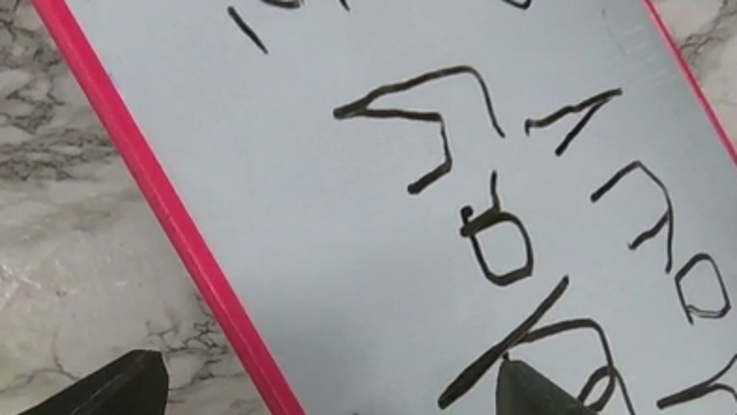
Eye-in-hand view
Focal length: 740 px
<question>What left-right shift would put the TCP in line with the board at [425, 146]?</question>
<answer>29 mm right</answer>
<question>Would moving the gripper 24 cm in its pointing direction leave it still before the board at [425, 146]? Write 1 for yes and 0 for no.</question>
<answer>0</answer>
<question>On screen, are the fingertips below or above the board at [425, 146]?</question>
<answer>below</answer>
